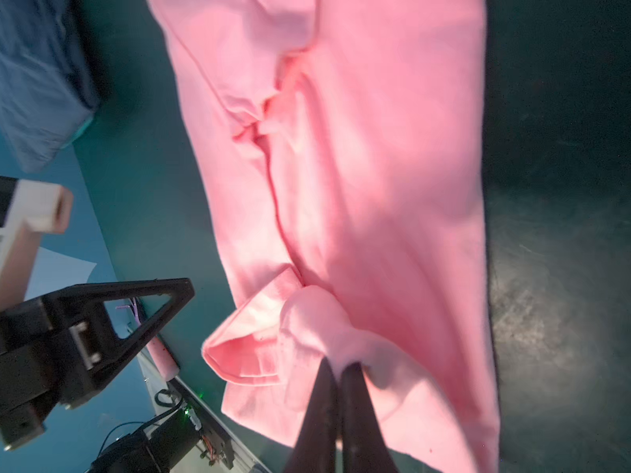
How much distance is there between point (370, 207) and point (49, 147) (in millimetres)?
469

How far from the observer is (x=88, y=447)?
0.70 m

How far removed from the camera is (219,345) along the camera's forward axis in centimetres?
21.5

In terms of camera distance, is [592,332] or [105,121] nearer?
[592,332]

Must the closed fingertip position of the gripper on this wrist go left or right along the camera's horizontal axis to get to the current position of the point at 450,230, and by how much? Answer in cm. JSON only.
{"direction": "right", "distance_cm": 6.1}

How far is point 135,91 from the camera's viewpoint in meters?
0.29

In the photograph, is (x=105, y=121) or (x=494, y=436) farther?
(x=105, y=121)

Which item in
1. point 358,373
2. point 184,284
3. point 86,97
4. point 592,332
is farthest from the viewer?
point 86,97

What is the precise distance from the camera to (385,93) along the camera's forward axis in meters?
0.12

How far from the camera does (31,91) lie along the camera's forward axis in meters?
0.31

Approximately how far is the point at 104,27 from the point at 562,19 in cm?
39.8

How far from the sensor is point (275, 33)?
0.13 meters

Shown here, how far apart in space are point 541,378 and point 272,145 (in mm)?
185

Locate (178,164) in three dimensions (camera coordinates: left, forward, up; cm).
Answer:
(13.9, 27.7, 7.0)

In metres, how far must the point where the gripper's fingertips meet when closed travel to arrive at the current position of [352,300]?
0.07

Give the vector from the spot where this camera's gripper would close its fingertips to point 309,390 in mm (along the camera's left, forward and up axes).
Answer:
(7, 24, -17)

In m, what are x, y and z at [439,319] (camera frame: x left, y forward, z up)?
(-0.067, 0.141, -0.041)

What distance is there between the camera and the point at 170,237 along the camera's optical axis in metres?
0.34

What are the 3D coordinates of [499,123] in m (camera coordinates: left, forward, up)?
(-0.076, 0.103, 0.044)

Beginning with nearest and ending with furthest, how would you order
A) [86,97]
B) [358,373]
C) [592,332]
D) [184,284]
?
[358,373]
[592,332]
[184,284]
[86,97]

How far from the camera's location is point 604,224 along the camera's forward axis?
93mm

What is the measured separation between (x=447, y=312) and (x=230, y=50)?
0.18 m

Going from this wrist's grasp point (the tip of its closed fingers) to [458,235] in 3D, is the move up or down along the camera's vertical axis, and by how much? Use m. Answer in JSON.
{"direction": "up", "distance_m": 0.046}

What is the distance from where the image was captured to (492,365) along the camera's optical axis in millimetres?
135

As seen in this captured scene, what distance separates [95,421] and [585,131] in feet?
3.18

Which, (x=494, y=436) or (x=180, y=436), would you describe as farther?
(x=180, y=436)

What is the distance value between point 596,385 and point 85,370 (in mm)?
255
